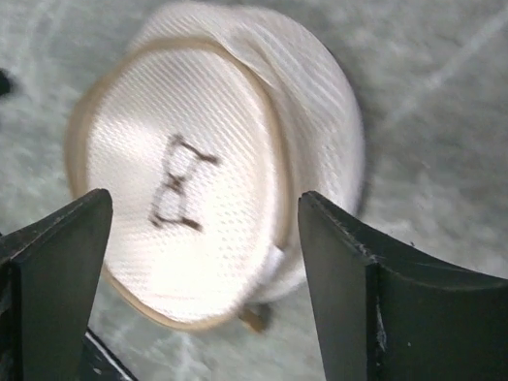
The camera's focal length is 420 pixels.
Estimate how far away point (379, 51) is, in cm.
20.2
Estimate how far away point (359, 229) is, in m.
0.10
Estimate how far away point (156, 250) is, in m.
0.25
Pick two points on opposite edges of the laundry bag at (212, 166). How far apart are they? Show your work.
Actual size ~ 19.7 cm
Edge pixels: (113, 285), (318, 41)
Size in pixels = sqrt((318 - 113)**2 + (285 - 41)**2) = 319 px
